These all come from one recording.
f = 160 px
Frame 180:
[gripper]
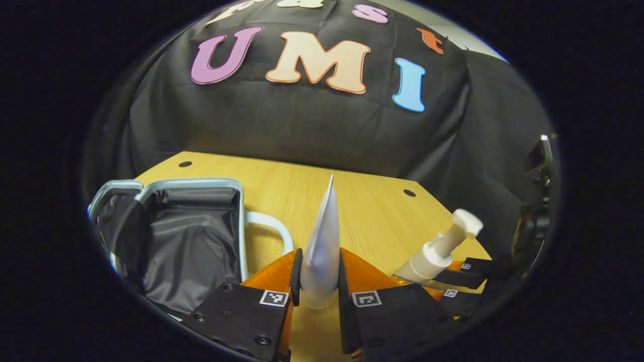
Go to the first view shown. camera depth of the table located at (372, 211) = 41.2 cm
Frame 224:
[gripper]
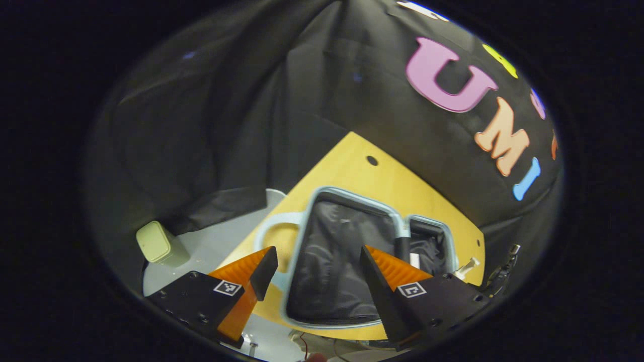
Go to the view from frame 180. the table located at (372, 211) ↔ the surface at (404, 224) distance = 9.9 cm
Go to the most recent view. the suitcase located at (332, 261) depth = 24.8 cm
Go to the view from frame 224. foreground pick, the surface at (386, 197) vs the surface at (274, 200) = the surface at (386, 197)
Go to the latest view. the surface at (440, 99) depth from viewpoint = 36.1 cm
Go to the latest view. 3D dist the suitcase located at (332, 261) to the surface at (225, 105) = 66.9 cm
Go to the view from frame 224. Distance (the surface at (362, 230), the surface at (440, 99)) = 54.0 cm
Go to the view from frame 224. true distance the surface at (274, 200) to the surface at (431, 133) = 102.3 cm
